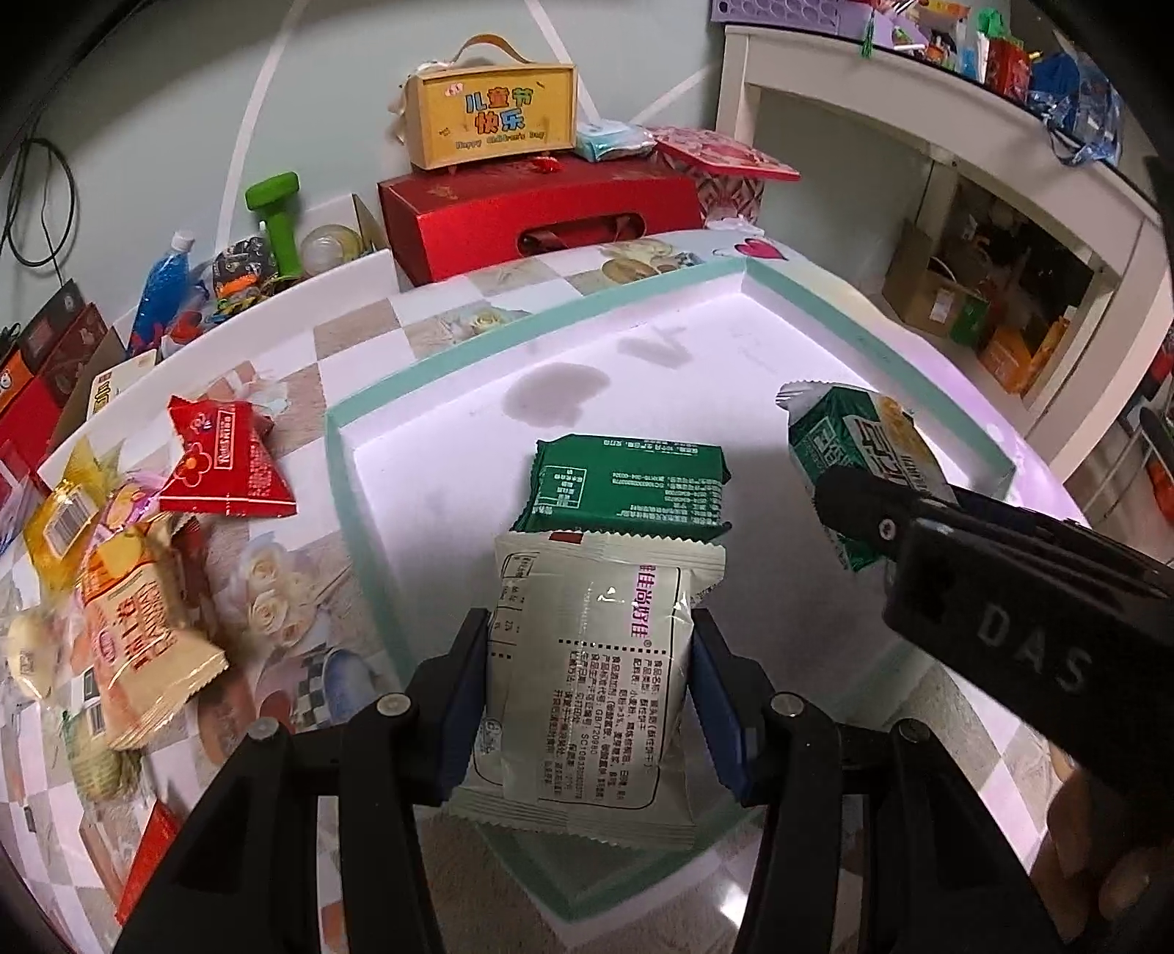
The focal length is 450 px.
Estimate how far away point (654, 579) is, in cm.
11.2
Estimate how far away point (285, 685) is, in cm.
14.3
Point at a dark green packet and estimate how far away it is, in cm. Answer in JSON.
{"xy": [630, 483], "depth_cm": 16.3}
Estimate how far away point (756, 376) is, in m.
0.236
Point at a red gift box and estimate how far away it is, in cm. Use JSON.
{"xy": [543, 213], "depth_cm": 37.4}
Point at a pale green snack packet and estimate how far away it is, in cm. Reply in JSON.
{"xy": [587, 674], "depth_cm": 10.1}
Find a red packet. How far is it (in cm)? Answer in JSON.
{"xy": [219, 461], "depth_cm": 15.8}
